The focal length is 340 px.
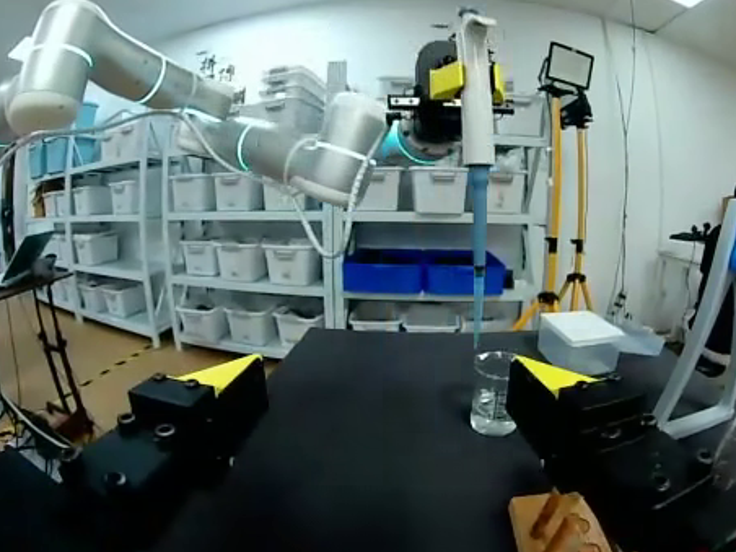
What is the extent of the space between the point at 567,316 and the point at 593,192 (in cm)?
207.1

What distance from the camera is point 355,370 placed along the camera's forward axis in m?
0.52

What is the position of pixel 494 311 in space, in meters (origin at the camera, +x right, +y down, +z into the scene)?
(0.820, 0.246, 2.140)

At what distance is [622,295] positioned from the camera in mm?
2077

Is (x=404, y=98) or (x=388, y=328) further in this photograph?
(x=388, y=328)

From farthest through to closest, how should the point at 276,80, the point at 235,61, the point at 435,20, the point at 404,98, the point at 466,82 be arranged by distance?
the point at 235,61 > the point at 435,20 > the point at 276,80 > the point at 404,98 > the point at 466,82

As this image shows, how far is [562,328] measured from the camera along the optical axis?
0.47 metres

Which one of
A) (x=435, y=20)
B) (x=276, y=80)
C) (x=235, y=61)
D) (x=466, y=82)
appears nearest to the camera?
(x=466, y=82)

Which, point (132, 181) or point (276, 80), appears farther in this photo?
point (132, 181)

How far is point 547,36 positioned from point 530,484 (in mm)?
2765

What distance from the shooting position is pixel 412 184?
5.431ft

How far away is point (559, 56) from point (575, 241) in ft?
3.35

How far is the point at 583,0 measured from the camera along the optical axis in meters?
1.54

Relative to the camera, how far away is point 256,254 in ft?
6.39

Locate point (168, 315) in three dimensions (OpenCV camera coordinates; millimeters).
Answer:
(-1556, 339, 2353)

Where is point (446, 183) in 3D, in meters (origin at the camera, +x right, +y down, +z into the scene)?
(0.383, -0.449, 1.596)

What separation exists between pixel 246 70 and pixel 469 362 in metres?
2.66

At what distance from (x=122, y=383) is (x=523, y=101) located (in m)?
2.80

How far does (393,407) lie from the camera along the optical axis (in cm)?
41.5

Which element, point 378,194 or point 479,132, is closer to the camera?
point 479,132

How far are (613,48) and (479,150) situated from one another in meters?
2.89

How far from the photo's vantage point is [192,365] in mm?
1989

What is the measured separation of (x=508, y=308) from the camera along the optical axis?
6.972 ft
